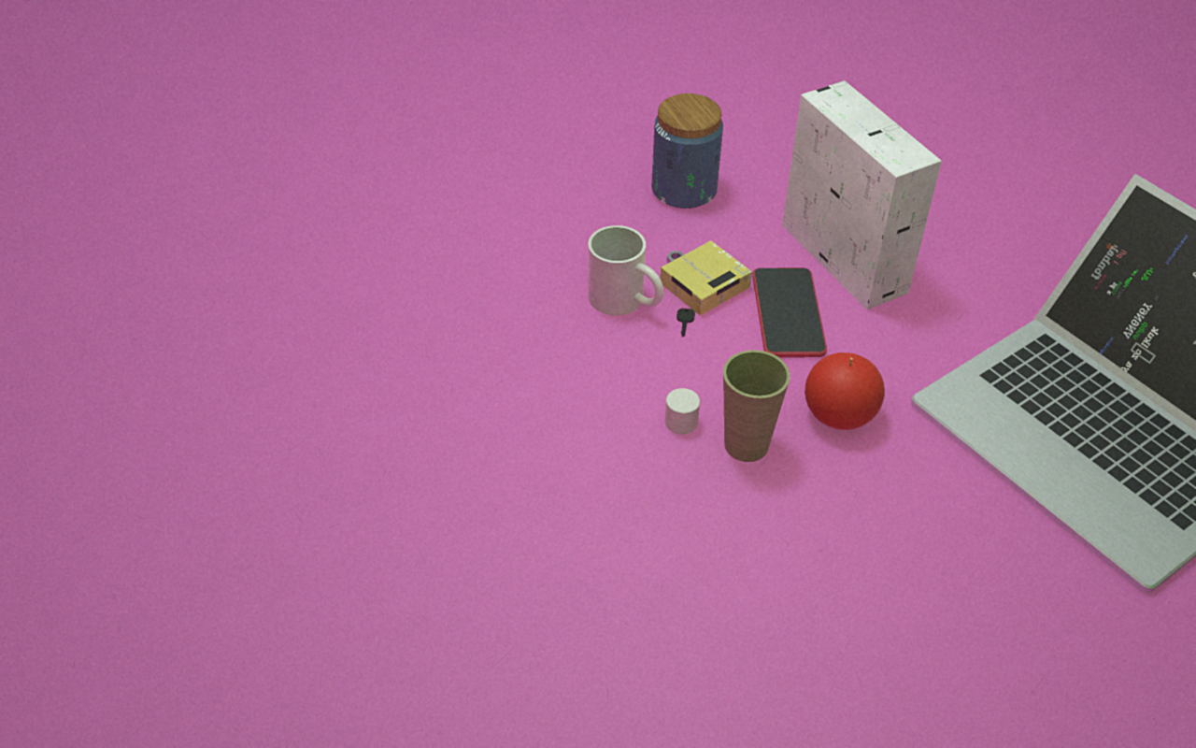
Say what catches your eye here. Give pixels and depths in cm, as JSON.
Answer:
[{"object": "phone", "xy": [789, 312], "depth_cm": 147.4}, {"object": "cylinder", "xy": [682, 410], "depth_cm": 133.0}]

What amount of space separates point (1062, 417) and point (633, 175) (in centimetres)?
62.4

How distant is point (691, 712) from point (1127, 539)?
0.47 metres

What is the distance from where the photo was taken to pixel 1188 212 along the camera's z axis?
4.458ft

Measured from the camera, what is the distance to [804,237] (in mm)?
1559

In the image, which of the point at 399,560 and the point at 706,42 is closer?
the point at 399,560

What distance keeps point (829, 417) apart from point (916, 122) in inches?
24.10

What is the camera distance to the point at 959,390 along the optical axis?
1.39 m

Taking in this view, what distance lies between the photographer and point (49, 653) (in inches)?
45.76

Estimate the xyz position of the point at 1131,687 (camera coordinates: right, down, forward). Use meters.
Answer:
(0.479, 0.282, 1.148)

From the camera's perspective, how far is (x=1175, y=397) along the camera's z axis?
1.36 meters

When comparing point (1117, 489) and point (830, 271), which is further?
point (830, 271)

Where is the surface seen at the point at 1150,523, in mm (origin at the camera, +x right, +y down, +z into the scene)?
(546, 147, 1262)

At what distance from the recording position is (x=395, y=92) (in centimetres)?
179.3

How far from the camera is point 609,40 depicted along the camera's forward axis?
1892mm

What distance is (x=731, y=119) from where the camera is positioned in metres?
1.75

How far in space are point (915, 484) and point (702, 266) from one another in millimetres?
369
